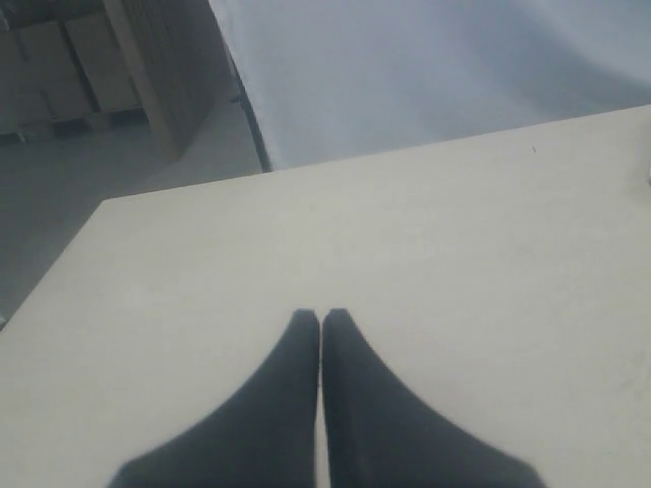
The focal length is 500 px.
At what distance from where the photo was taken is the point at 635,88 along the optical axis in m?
0.682

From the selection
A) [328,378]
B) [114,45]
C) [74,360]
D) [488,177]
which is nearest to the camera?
[328,378]

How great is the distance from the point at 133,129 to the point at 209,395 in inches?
98.47

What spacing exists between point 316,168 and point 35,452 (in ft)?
1.420

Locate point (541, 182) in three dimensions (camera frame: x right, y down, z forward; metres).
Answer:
(0.229, -0.041, 0.528)

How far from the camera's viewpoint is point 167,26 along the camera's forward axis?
2042 mm

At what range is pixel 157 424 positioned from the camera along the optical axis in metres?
0.347

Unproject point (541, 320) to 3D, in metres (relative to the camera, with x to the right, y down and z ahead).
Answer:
(0.158, 0.072, 0.366)

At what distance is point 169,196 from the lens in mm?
664

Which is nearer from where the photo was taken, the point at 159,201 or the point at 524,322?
the point at 524,322

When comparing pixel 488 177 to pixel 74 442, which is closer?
pixel 74 442

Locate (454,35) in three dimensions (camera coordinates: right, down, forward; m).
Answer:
(0.177, -0.253, 0.684)

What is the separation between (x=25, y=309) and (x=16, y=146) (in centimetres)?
271.9

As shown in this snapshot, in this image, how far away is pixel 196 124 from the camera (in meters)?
2.254

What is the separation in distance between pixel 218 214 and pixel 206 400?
27.8 cm

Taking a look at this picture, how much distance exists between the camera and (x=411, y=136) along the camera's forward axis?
76.9 cm

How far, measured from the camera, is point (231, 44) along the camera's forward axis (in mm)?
741

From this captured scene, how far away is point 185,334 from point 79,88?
7.672 feet

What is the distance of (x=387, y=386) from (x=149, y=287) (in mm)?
450

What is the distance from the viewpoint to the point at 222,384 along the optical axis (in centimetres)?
36.7

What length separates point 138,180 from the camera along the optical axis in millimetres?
2009

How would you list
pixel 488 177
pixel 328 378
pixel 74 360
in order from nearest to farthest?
pixel 328 378
pixel 74 360
pixel 488 177

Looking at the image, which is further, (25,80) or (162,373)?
(25,80)
